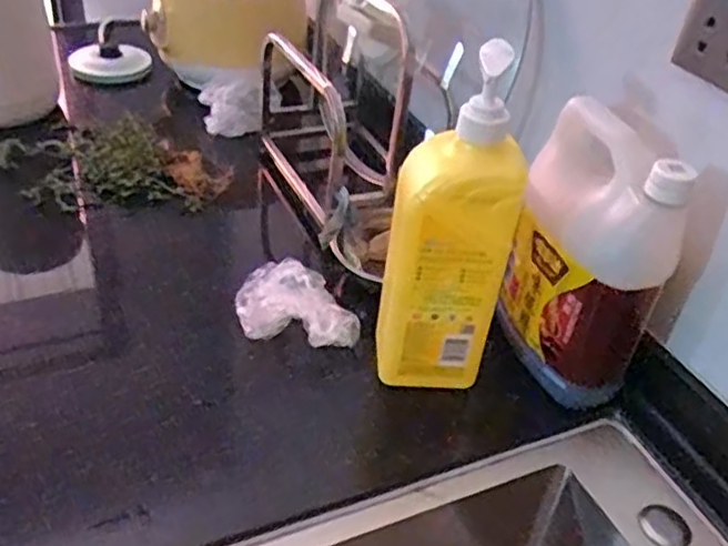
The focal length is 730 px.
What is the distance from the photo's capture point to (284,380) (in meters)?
0.621

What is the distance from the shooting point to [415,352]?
23.23 inches

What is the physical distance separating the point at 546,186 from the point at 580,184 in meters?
0.041

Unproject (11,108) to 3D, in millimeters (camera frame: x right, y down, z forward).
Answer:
(-478, -224, 988)

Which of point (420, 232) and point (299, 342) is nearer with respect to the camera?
point (420, 232)

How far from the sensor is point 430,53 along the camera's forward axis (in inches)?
35.41

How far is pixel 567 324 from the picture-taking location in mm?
578

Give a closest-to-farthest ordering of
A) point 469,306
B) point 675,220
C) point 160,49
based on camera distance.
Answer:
1. point 675,220
2. point 469,306
3. point 160,49

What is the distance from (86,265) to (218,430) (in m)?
0.579

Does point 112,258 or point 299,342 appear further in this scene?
point 112,258

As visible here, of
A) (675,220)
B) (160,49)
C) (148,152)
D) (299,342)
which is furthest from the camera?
(160,49)

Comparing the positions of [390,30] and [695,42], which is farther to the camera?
[390,30]

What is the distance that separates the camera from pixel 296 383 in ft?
2.024

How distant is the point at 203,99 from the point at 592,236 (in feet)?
1.933

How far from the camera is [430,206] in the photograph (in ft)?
1.657

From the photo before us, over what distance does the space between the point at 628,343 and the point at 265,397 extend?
0.293 metres

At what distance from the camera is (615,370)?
0.575 metres

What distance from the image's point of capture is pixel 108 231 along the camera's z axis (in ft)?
2.645

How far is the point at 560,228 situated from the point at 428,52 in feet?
1.364

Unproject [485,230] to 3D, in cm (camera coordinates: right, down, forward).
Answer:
(8.6, -3.0, 51.8)

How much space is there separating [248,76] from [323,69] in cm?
11.4

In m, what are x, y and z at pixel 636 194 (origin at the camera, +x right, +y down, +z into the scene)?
(0.191, -0.055, 0.512)

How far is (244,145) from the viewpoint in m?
0.937
